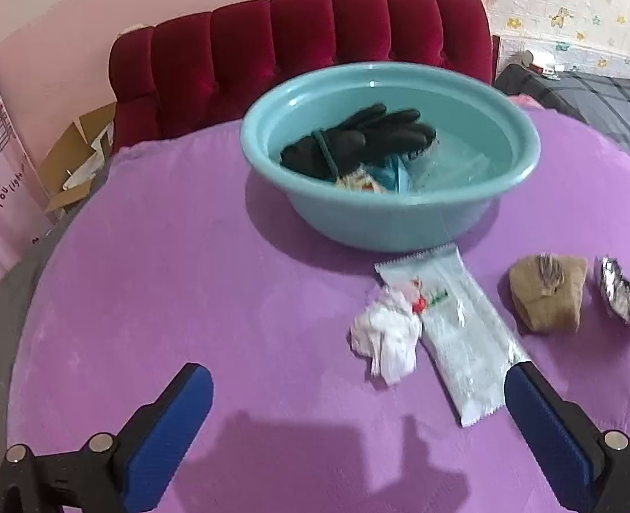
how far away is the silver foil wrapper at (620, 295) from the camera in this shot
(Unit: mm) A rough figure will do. About 189 mm.
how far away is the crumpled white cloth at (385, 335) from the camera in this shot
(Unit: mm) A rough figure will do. About 192 mm.
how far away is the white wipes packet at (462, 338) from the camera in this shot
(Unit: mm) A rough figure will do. About 204 mm.
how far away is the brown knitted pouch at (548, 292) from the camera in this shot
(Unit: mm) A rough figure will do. About 195 mm.
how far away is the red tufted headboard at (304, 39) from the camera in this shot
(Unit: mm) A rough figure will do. About 808 mm.
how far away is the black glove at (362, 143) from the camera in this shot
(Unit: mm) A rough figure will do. About 272 mm.
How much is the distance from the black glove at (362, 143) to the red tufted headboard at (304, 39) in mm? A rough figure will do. Close to 723 mm.
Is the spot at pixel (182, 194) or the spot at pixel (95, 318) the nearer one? The spot at pixel (95, 318), it seems.
